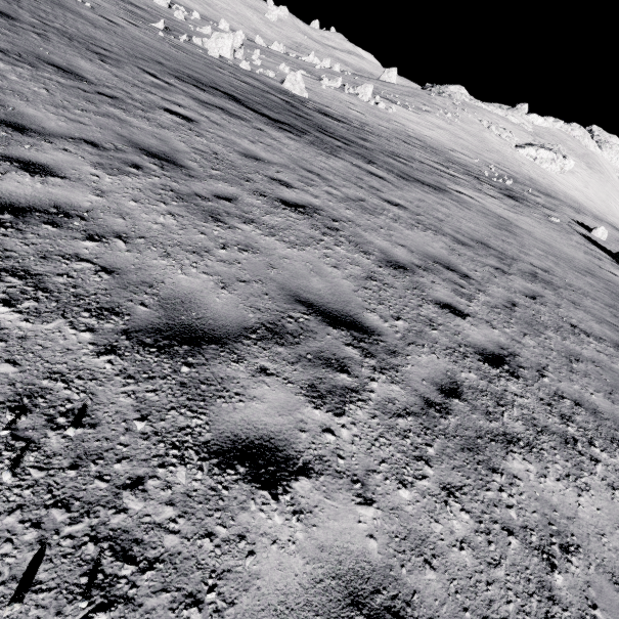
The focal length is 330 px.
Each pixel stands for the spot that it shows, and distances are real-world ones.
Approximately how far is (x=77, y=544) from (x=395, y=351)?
3051 millimetres

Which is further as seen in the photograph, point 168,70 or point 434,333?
point 168,70

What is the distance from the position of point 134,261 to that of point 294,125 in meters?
11.7

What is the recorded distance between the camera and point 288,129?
1149 cm

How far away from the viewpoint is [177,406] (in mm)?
2201

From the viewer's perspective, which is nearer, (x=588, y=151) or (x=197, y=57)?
(x=197, y=57)

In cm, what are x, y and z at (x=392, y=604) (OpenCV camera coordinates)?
(46, 164, 184)

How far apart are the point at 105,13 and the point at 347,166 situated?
15.4 m

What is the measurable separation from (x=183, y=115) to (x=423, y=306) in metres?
7.09

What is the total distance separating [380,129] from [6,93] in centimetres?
2391

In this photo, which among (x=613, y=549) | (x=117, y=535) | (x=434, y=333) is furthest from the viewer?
(x=434, y=333)

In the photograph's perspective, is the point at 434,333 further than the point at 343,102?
No

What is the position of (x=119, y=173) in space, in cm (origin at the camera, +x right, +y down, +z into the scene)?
(-254, -182, 433)

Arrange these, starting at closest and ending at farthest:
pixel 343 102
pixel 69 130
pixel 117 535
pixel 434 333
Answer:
pixel 117 535
pixel 434 333
pixel 69 130
pixel 343 102

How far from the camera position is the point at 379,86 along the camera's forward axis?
46199mm

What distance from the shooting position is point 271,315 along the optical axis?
332cm

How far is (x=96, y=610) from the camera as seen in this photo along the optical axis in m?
1.39

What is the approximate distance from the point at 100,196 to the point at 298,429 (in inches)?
135

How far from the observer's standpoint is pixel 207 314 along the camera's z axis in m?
2.97

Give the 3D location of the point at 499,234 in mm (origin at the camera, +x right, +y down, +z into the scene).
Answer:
(7056, -2777, 12185)

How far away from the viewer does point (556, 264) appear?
12187 mm

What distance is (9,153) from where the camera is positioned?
368 cm

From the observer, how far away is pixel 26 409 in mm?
1839
